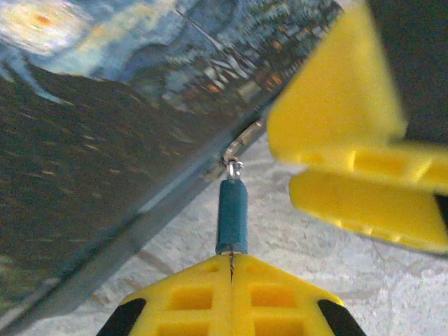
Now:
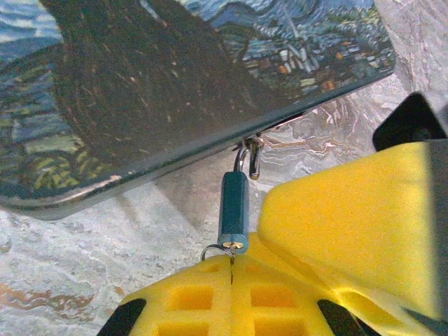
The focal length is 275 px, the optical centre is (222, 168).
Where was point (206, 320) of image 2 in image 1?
on the gripper
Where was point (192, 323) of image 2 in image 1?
on the gripper
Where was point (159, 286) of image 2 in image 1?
on the gripper
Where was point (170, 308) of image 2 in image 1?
on the gripper
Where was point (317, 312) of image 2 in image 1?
on the gripper
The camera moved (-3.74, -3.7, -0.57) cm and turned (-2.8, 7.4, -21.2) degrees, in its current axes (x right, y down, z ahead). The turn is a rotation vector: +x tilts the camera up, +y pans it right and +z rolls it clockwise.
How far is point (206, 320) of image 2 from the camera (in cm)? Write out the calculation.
Same point in image 1: it moves with the camera, so can't triangulate
Estimated depth ≈ 5.7 cm
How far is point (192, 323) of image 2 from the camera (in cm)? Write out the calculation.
Same point in image 1: it moves with the camera, so can't triangulate
Estimated depth ≈ 5.9 cm
